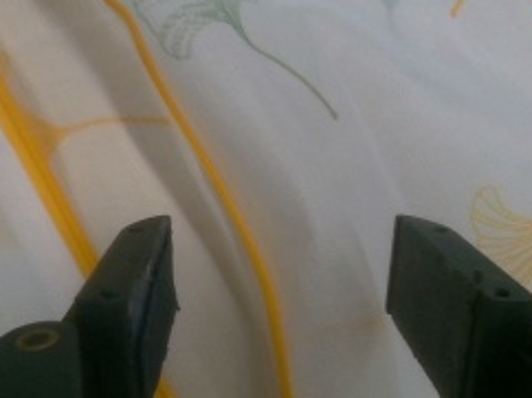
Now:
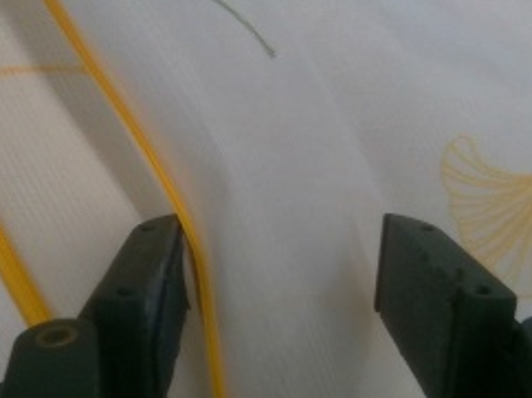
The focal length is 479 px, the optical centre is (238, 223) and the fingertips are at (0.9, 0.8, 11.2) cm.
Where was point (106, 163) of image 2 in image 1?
[179, 201]
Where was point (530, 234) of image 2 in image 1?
out of view
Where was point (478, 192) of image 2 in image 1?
[501, 234]
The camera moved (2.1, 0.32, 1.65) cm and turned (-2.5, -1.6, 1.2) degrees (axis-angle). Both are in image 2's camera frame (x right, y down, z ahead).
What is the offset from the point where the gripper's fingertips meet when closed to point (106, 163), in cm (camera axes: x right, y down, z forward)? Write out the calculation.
In image 1: (179, 201)
Lens distortion: small
Without the rotation = (179, 201) rotated by (2.5, 1.6, -1.2) degrees = (192, 181)
Disparity in x = 192 - 106 = 86 px
Pixels from centre = 192 - 238 = -46 px
Depth = (focal length × move right - pixels from centre × move ahead) / disparity = (479 × 2.1 - (-46) × 1.65) / 86 = (1005.9 - (-75.9)) / 86 = 1081.8 / 86 = 12.6 cm
Right of the camera = (x - centre x) × depth / focal length = (106 - 238) × 12.6 / 479 = -3.5 cm
Down from the camera = (y - centre y) × depth / focal length = (163 - 223) × 12.6 / 479 = -1.6 cm
Offset = (right, down, depth) - fingertips = (-3.5, -1.6, 12.6) - (0.9, 0.8, 11.2) = (-4.4, -2.4, 1.4) cm
Between the fingers? no
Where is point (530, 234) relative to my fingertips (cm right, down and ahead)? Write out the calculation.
In image 1: out of view, so can't triangulate
Estimated depth ≈ 14.0 cm
Right of the camera = (x - centre x) × depth / focal length = (530 - 238) × 14.0 / 479 = 8.5 cm
Down from the camera = (y - centre y) × depth / focal length = (234 - 223) × 14.0 / 479 = 0.3 cm
Offset = (right, down, depth) - fingertips = (8.5, 0.3, 14.0) - (0.9, 0.8, 11.2) = (7.6, -0.5, 2.8) cm
Between the fingers? no
